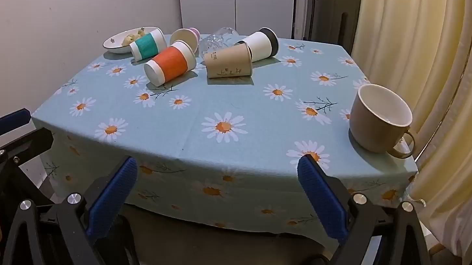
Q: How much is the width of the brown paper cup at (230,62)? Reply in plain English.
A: My estimate is 5.6 cm.
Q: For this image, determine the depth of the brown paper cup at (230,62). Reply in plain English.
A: The depth is 37.3 cm.
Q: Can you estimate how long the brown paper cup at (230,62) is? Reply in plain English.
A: It's 8.7 cm long.
